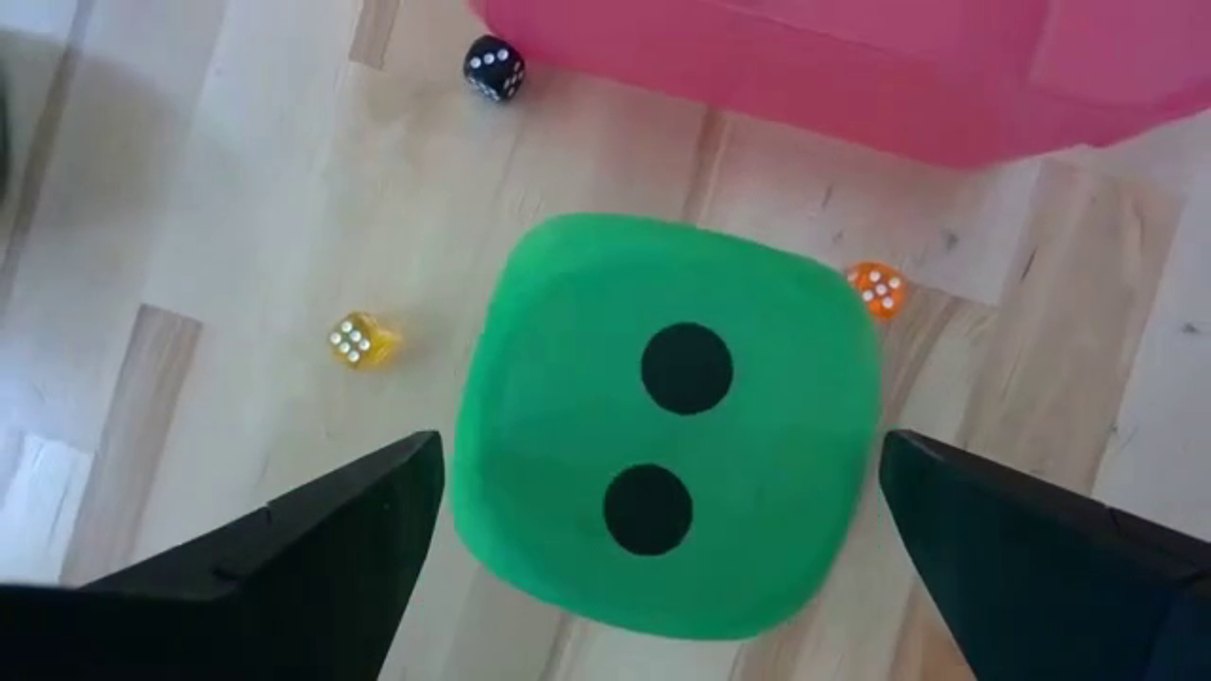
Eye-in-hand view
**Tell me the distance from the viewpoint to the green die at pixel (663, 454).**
Approximately 10.9 cm.

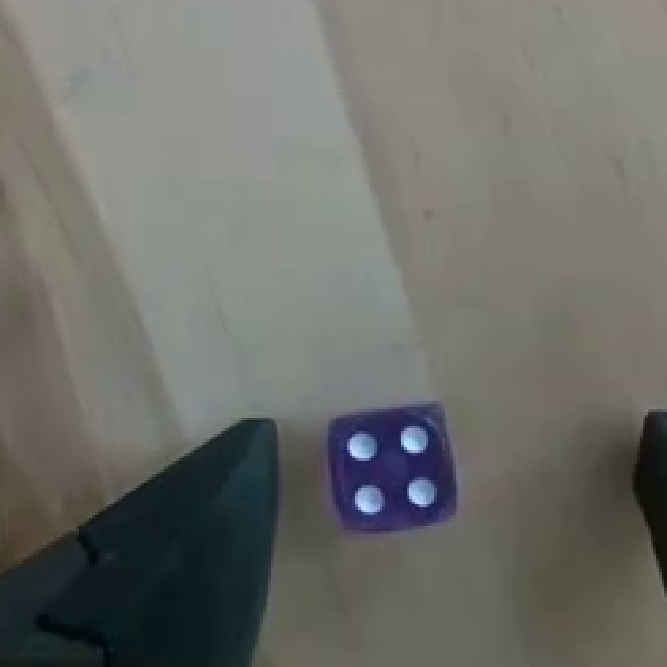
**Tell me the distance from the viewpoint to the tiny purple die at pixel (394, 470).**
Approximately 9.7 cm.

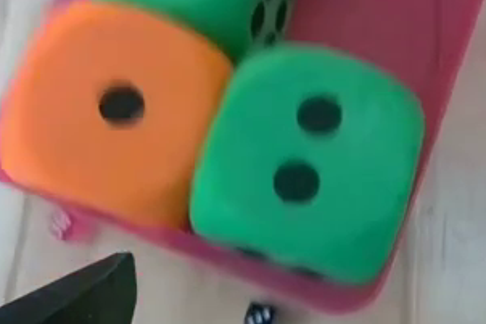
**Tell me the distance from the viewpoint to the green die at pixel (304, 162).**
Approximately 19.0 cm.

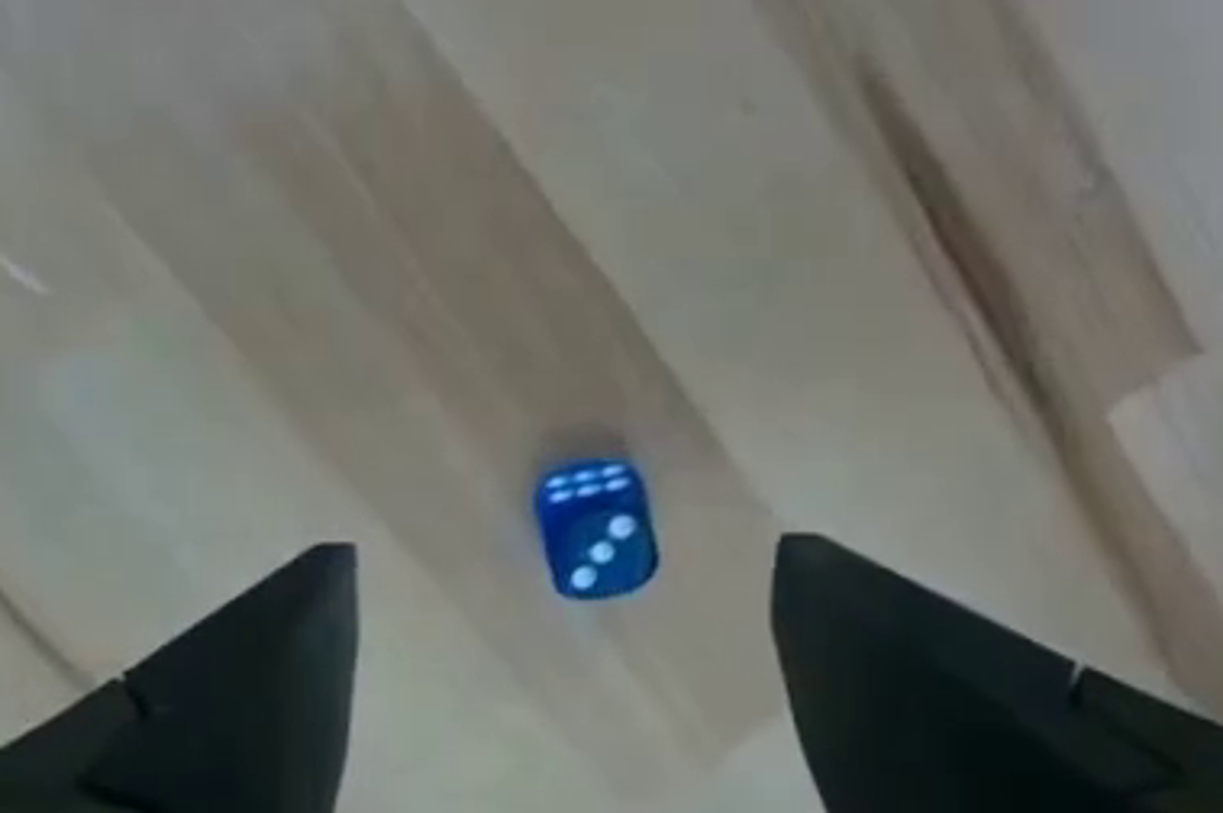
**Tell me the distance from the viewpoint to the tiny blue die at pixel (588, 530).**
Approximately 13.0 cm.

